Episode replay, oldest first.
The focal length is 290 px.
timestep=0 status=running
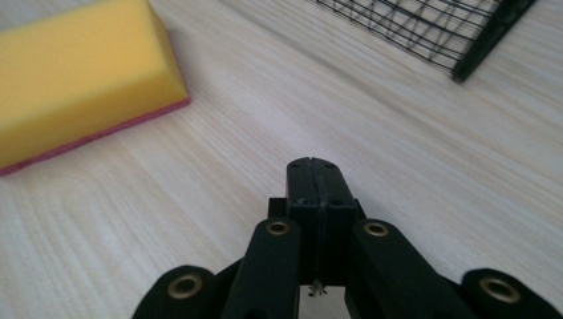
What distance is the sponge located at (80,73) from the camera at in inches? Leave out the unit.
5.4

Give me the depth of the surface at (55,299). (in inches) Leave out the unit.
4.9

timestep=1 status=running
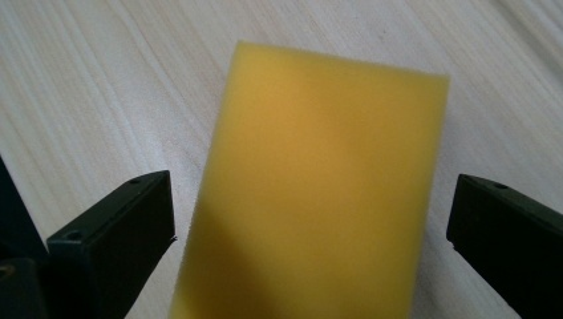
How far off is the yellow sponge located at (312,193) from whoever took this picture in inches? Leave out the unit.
3.6

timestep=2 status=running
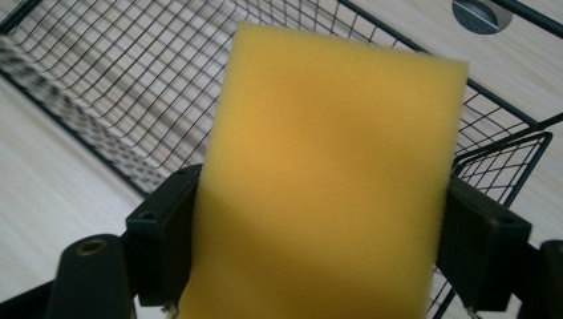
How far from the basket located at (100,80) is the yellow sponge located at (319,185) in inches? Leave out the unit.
9.4

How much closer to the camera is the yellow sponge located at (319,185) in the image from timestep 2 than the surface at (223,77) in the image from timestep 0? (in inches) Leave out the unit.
3.5

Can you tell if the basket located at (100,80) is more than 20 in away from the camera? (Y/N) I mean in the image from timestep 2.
N

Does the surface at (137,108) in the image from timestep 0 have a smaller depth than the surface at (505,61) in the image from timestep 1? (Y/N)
N

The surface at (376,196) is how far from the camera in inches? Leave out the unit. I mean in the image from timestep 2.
3.0

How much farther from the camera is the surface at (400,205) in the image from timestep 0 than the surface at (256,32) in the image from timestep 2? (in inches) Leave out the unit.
1.8

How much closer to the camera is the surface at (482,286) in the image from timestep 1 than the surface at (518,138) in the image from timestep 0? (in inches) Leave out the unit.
1.0

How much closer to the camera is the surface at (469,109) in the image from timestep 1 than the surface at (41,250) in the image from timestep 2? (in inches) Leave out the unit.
3.9

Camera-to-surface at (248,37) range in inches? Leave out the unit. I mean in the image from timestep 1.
5.0

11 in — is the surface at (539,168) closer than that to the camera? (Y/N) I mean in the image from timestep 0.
Y

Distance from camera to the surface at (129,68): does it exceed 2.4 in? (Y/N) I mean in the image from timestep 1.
Y

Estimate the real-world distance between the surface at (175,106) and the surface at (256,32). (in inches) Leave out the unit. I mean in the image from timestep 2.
6.6

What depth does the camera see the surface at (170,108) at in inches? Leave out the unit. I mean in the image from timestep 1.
5.1

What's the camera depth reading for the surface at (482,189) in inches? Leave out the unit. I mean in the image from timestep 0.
5.0

